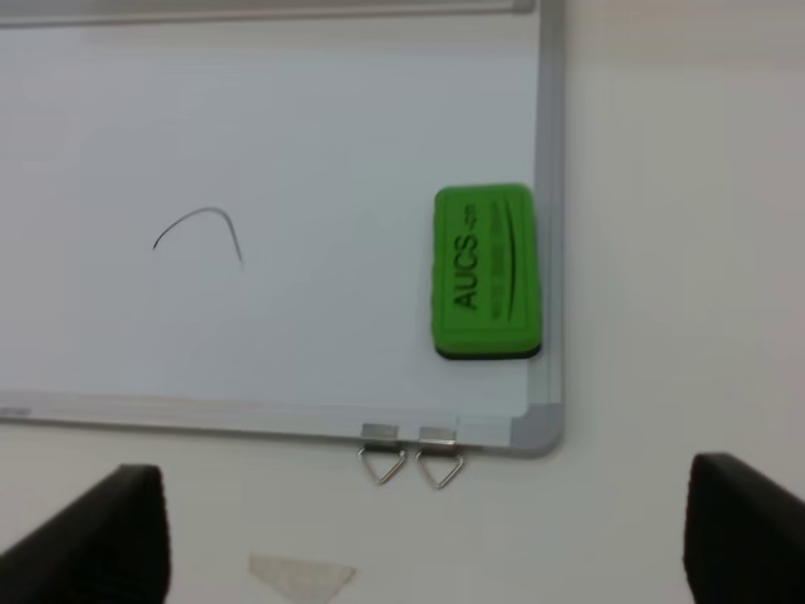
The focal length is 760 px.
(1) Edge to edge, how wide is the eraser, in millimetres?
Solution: 59 mm.
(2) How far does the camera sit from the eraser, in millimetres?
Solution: 433 mm.
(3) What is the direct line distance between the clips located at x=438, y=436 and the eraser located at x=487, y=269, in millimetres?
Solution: 99 mm.
